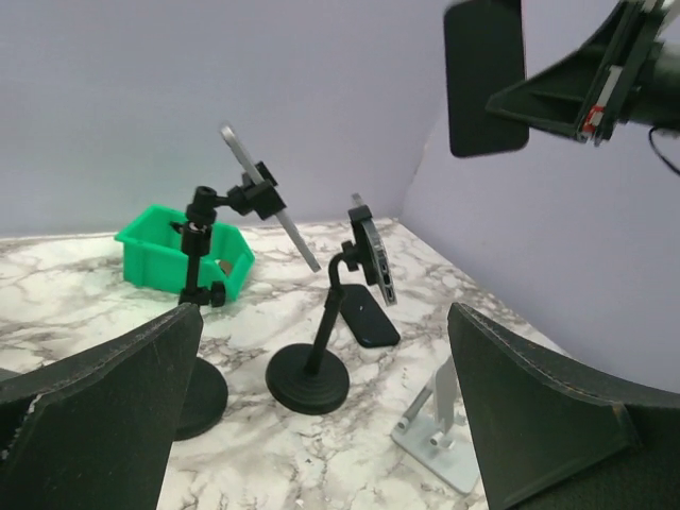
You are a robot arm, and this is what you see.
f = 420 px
[request] does the phone at (486,74) exceed 20 centimetres in distance from the camera
True or false?
[reply] true
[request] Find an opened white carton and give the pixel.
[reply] no opened white carton in this image
